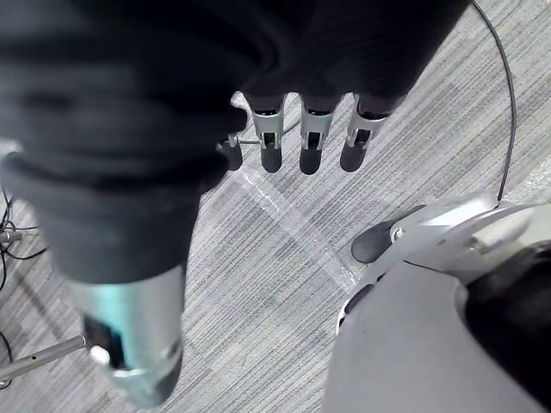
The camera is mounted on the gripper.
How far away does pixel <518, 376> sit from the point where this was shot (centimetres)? 7.5 cm.
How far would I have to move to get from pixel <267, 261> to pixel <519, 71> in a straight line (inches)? 24.3 in.
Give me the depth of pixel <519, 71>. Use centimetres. 48.5 cm.
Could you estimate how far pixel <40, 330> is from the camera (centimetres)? 80.7 cm.
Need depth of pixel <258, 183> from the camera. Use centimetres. 59.6 cm.
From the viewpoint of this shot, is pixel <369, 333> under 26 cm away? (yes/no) Yes.
